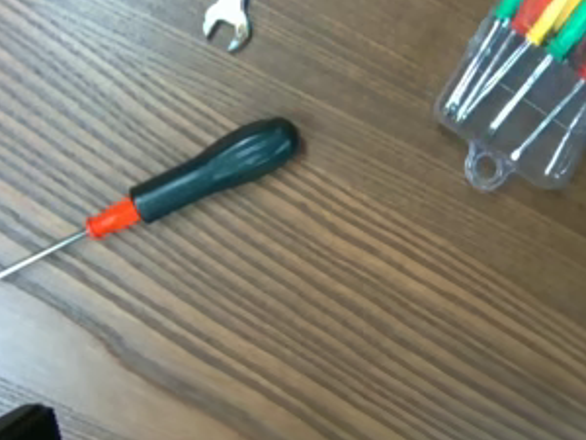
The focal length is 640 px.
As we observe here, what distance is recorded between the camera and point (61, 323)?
29.7 cm

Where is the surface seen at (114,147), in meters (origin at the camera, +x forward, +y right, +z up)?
(0.290, -0.078, 0.032)

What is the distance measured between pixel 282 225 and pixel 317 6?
0.10 m

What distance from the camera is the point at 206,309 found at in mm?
298

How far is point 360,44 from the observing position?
28.9 centimetres

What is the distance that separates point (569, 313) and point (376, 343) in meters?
0.10

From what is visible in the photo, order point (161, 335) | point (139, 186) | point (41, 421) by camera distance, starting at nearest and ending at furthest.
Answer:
point (41, 421), point (139, 186), point (161, 335)

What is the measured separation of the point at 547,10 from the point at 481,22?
0.03 metres

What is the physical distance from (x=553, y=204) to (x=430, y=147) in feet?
0.22

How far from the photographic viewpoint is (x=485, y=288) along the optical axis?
30.0cm

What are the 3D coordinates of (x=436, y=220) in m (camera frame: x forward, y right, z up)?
(0.297, 0.069, 0.000)

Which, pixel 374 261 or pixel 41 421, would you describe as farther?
pixel 374 261

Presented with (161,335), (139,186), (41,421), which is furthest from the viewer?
(161,335)

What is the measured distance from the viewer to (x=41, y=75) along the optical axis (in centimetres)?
28.7

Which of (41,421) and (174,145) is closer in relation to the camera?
(41,421)

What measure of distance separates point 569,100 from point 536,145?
0.085 feet

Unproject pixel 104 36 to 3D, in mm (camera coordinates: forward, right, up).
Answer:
(286, -81, 80)

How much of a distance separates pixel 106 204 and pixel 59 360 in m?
0.07

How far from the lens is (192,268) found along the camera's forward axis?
0.30 meters

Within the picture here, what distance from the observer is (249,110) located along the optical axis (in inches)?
11.43

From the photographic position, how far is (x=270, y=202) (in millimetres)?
294

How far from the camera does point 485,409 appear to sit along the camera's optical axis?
30.6 cm
